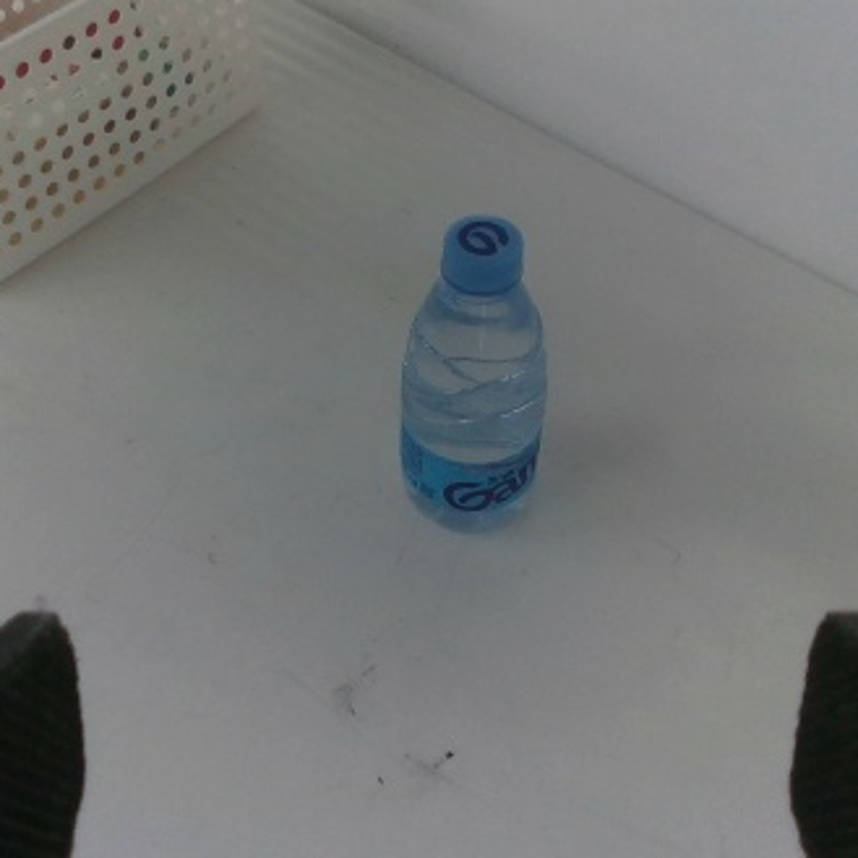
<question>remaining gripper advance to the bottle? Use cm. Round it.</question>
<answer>35 centimeters</answer>
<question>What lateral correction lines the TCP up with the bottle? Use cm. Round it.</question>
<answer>right by 3 centimeters</answer>
